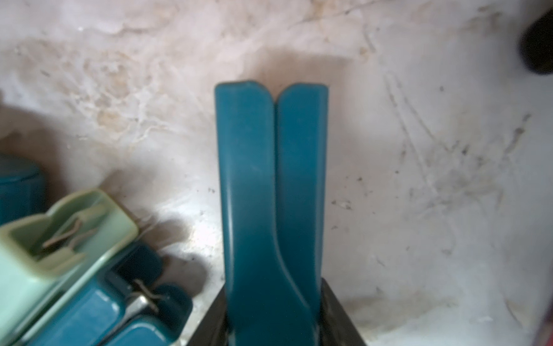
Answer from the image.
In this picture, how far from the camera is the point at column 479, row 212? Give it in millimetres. 89 millimeters
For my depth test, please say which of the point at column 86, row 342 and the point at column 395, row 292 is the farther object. the point at column 395, row 292
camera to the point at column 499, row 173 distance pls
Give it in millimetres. 86 millimeters
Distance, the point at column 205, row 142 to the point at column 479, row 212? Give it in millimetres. 118 millimeters
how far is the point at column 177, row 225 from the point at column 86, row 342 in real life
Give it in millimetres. 45 millimeters
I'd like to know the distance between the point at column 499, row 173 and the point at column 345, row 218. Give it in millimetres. 64 millimeters
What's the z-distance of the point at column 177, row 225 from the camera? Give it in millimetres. 95 millimeters
